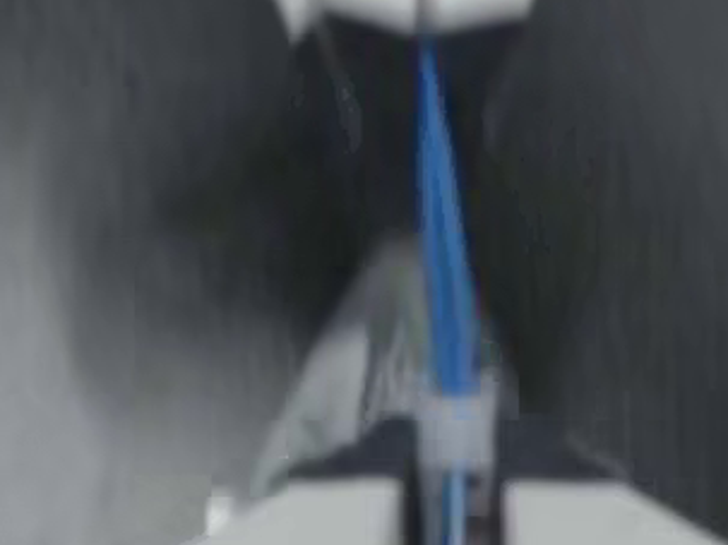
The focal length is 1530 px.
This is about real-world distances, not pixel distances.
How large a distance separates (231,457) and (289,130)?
0.235 feet

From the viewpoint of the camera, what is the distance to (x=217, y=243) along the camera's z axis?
0.317 meters

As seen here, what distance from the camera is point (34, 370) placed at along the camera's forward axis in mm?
305

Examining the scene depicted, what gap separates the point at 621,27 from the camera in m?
0.342

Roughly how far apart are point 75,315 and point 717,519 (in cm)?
13.6

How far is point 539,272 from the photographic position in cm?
32.1

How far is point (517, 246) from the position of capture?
32.3cm

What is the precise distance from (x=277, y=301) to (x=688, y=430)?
0.290 feet

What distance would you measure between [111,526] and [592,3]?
0.155 m

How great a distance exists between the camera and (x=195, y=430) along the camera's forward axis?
30.3 cm

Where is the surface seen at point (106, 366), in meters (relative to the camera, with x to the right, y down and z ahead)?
(-0.051, 0.019, 0.307)

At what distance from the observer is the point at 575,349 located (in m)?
0.316

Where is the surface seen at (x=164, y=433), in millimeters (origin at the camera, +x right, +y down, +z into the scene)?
(-39, 32, 303)

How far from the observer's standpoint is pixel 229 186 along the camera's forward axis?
0.322m

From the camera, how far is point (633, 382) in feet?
1.030

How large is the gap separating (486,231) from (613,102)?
4.2cm

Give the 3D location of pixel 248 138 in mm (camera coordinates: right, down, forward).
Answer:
(-24, -28, 326)

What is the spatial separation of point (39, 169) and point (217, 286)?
4.4 centimetres
